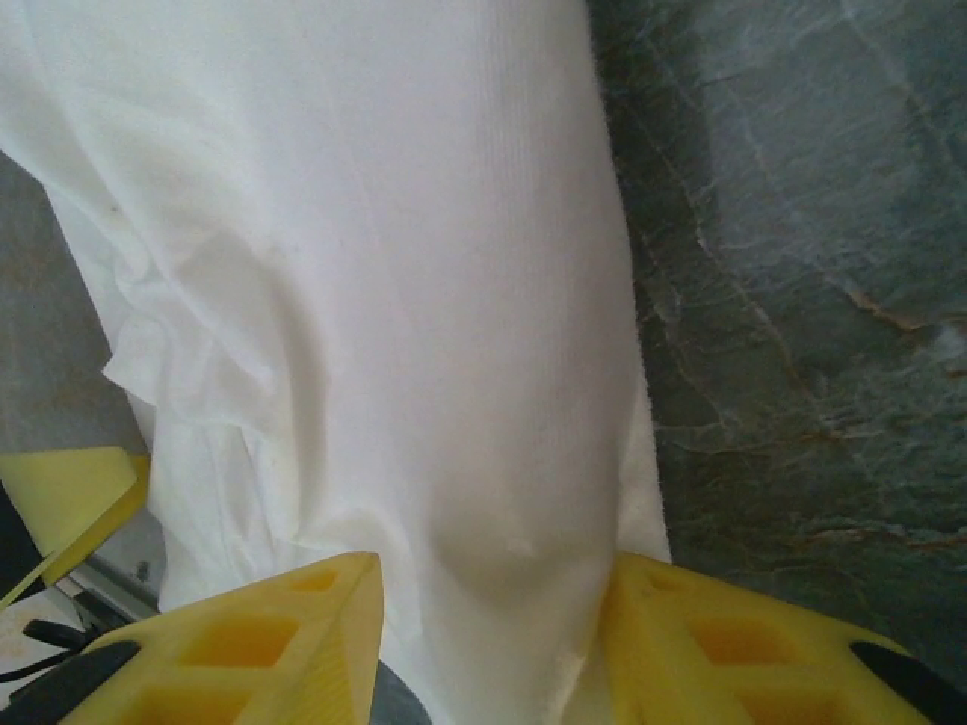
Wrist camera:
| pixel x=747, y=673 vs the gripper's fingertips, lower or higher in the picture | lower |
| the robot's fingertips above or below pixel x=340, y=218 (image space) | below |
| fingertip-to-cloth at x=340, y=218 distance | 3 inches |
